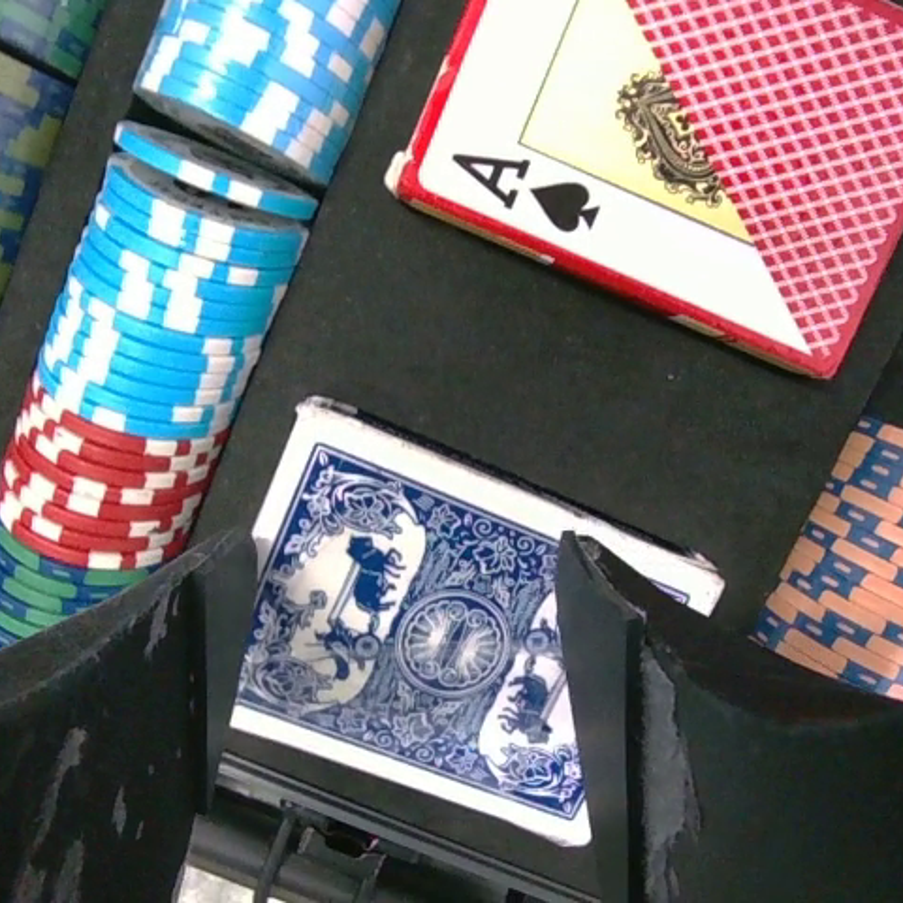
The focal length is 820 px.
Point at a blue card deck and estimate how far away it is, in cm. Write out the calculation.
Location: (403, 678)
Edges: (393, 779), (515, 487)
Size in pixels = sqrt((515 - 393)**2 + (779 - 487)**2) = 316 px
True size ~ 6.5 cm
Distance = focal length * true size / size in pixels = 820 * 6.5 / 316 = 16.9 cm
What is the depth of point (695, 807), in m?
0.066
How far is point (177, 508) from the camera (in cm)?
16.2
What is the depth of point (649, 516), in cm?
16.6
